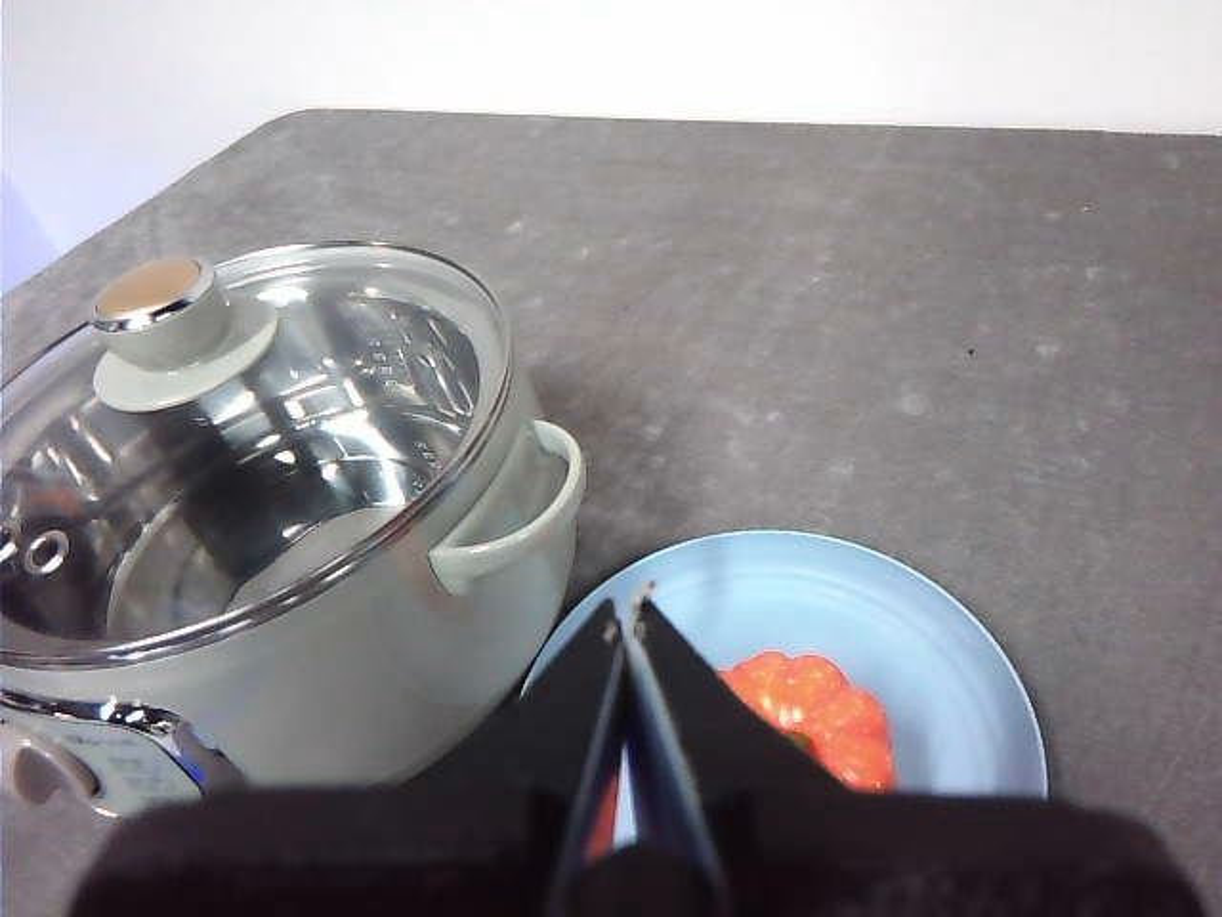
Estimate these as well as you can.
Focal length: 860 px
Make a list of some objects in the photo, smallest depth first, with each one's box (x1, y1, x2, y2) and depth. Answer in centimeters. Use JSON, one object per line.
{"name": "red tomato", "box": [720, 651, 895, 791], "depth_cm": 29.4}
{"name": "blue plate", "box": [527, 531, 1048, 797], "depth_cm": 34.1}
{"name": "glass pot lid", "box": [0, 243, 510, 667], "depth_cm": 41.7}
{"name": "white electric pot", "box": [0, 243, 584, 814], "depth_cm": 46.0}

